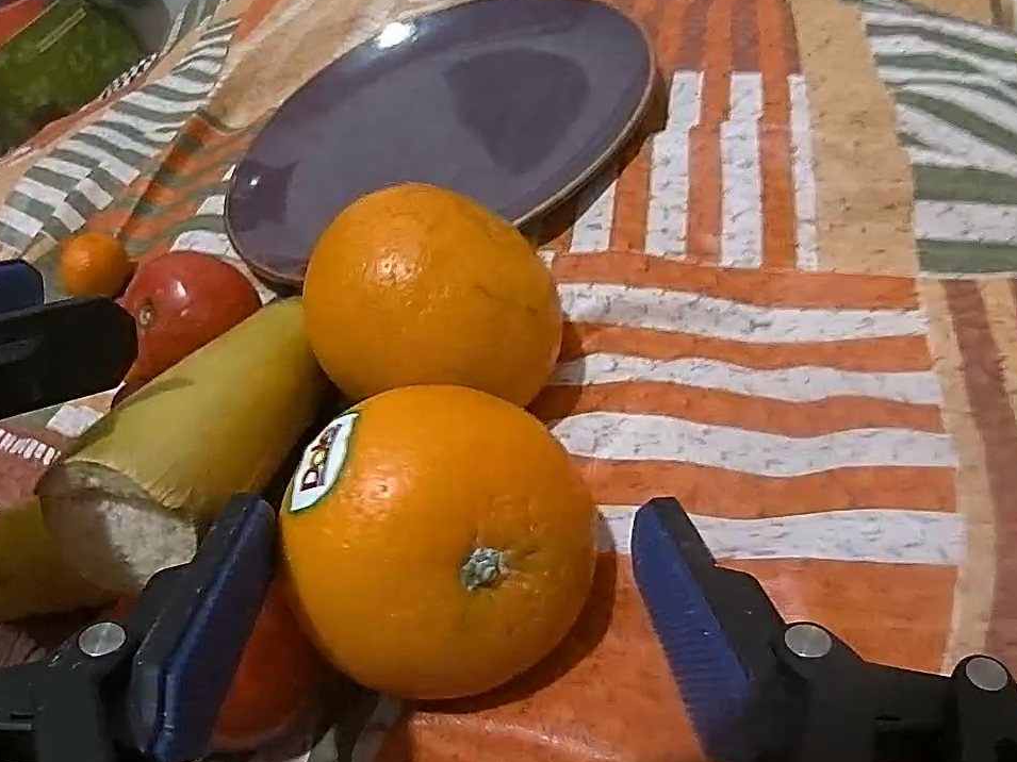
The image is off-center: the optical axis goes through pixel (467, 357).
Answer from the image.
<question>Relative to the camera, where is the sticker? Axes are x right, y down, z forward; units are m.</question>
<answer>(-0.022, 0.019, 0.111)</answer>
